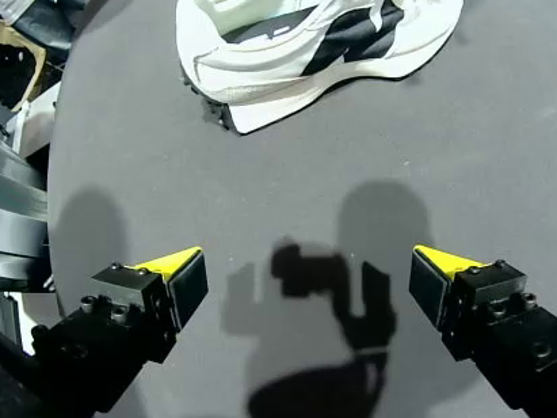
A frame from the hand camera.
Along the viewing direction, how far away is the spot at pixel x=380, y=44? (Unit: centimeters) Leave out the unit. 19.6
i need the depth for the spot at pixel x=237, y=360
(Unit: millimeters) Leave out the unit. 224
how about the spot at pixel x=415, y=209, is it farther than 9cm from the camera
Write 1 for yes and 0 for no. 1
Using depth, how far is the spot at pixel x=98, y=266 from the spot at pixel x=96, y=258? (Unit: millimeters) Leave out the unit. 9
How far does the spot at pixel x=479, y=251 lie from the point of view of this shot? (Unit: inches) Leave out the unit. 7.8
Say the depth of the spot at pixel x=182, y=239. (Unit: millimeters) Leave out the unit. 249
